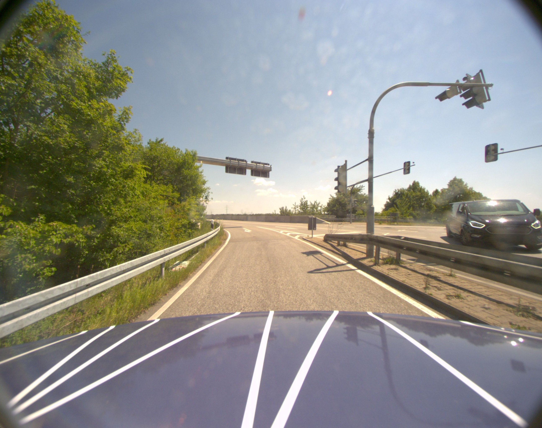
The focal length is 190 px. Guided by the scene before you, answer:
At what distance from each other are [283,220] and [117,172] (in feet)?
97.8

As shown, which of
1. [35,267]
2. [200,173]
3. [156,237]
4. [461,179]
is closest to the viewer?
[35,267]

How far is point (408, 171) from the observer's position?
795 inches

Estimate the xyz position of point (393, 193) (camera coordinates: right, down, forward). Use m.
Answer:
(24.04, -4.46, 37.73)

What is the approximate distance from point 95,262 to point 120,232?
30.1 inches

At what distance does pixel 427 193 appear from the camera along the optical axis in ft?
117

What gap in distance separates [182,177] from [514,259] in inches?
622

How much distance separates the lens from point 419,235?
1269 cm

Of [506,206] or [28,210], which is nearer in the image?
[28,210]

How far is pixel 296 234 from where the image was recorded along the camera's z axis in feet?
47.9

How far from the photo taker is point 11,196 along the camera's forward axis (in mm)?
3294

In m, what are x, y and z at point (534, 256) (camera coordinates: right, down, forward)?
(8.91, 1.39, 6.47)

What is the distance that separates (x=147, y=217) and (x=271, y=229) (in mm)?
13661

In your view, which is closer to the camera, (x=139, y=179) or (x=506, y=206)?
(x=139, y=179)

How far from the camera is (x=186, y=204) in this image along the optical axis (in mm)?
11492

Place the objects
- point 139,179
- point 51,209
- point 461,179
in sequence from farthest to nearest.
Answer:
point 461,179 > point 139,179 > point 51,209

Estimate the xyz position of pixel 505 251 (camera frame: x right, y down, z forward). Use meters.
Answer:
(9.03, 1.37, 7.36)

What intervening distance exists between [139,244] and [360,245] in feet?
21.9

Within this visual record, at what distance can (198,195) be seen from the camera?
15688 millimetres

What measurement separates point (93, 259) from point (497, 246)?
14593mm

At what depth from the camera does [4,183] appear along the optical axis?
3.40 m

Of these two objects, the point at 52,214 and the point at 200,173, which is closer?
the point at 52,214

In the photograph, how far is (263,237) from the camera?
1366 centimetres
